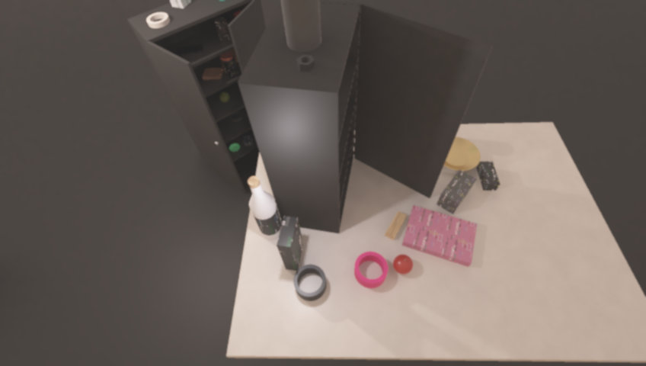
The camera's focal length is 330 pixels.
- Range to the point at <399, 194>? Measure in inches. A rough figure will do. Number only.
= 48
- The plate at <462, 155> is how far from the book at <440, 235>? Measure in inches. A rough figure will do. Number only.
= 15
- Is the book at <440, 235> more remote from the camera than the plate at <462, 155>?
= No
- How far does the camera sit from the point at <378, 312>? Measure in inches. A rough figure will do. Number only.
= 38
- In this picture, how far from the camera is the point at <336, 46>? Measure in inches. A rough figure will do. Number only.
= 28
